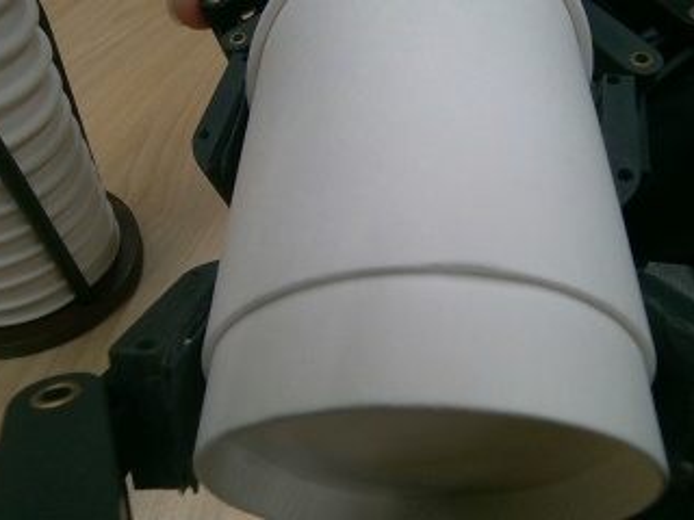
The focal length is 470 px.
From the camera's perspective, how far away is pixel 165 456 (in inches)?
2.76

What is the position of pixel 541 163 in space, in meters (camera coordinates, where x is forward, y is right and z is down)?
(0.060, 0.025, -0.012)

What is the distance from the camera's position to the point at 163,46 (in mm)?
390

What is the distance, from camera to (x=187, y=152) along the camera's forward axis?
0.32 m

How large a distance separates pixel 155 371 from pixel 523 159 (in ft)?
0.19

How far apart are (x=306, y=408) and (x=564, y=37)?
75 mm

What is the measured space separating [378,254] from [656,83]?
0.345ft

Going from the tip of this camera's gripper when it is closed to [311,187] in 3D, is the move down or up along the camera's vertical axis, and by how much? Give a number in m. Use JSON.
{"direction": "up", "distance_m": 0.017}

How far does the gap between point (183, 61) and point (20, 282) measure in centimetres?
25.0

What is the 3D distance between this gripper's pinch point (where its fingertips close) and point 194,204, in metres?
0.21

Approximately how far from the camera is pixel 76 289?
0.21 metres

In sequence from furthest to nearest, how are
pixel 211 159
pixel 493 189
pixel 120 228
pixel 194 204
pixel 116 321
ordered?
1. pixel 194 204
2. pixel 120 228
3. pixel 116 321
4. pixel 211 159
5. pixel 493 189

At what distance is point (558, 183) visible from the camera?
0.06 m

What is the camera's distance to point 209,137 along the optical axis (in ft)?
0.38

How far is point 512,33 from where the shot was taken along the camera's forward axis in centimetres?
6.9

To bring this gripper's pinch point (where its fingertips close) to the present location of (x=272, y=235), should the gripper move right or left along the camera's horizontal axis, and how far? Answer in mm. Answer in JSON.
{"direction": "left", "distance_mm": 23}

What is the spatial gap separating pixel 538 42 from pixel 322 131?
1.50 inches

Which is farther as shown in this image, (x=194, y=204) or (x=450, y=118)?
(x=194, y=204)

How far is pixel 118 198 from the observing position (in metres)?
0.27

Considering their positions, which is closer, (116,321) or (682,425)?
(682,425)

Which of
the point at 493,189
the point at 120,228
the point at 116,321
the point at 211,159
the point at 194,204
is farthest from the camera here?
the point at 194,204

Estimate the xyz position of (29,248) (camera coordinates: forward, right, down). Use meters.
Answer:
(0.190, -0.126, -0.005)

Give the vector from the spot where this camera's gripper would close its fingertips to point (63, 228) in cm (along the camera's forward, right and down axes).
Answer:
(8.2, -12.9, -2.0)

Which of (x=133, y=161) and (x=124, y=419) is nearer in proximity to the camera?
(x=124, y=419)

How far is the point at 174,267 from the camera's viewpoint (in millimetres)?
257

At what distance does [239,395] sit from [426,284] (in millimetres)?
25

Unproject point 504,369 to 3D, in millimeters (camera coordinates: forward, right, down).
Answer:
(47, 16, 11)
